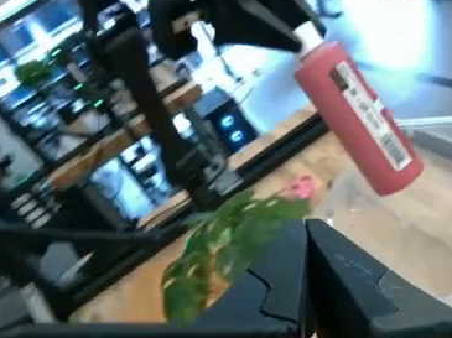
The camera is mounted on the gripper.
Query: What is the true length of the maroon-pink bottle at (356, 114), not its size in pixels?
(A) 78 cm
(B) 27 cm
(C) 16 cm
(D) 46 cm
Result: C
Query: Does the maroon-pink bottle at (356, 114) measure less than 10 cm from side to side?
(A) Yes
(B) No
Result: A
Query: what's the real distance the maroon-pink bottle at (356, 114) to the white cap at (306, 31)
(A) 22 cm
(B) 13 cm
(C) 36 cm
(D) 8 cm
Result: D
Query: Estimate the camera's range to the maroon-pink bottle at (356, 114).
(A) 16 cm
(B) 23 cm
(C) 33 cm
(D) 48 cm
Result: C
